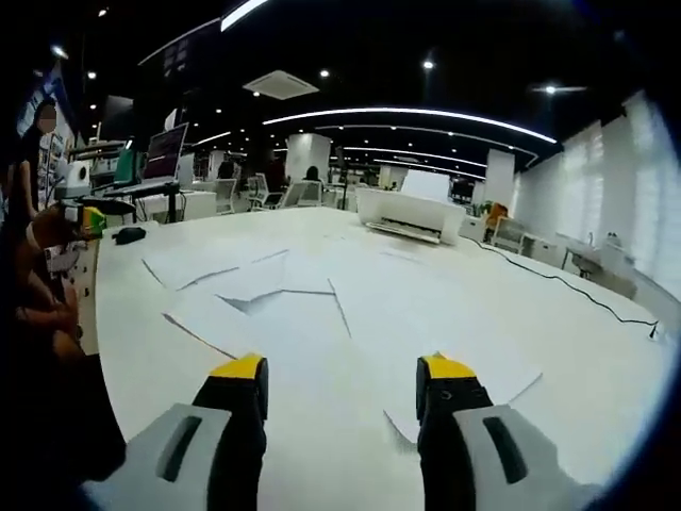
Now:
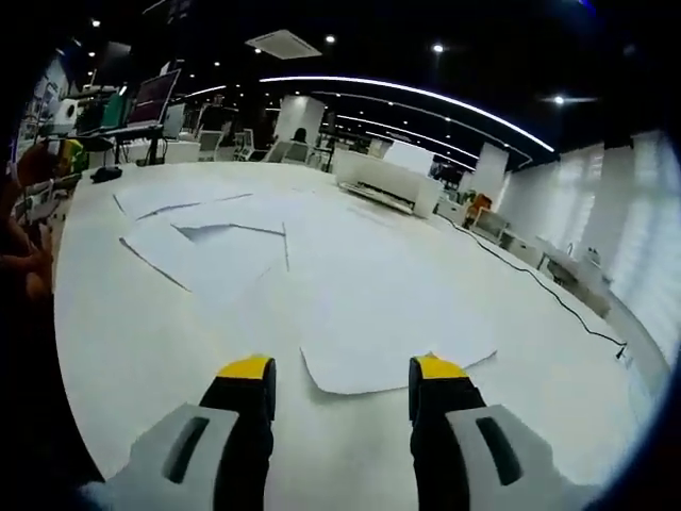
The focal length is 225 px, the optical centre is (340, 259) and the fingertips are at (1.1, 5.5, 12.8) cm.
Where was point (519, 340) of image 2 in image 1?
[559, 355]
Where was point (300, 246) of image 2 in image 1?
[350, 302]
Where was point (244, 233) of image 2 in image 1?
[295, 298]
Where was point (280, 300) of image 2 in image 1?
[351, 367]
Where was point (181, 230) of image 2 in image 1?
[228, 301]
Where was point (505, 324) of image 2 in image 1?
[545, 342]
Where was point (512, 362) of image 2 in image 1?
[556, 380]
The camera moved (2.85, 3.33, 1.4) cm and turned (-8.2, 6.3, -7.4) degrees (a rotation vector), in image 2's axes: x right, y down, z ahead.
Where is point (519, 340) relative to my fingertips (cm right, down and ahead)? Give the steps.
In image 1: (559, 355)
Lens distortion: too large to triangulate
Estimated depth: about 21.5 cm
Right of the camera: about 24.1 cm
Down from the camera: about 10.9 cm
Offset = (right, down, depth) - fingertips = (24.1, 10.9, 21.5) - (1.1, 5.5, 12.8) = (23.0, 5.4, 8.7) cm
Between the fingers? no
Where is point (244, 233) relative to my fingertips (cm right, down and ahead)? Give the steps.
In image 1: (295, 298)
Lens distortion: too large to triangulate
Estimated depth: about 27.0 cm
Right of the camera: about -12.4 cm
Down from the camera: about -3.3 cm
Offset = (right, down, depth) - fingertips = (-12.4, -3.3, 27.0) - (1.1, 5.5, 12.8) = (-13.5, -8.8, 14.2) cm
Between the fingers? no
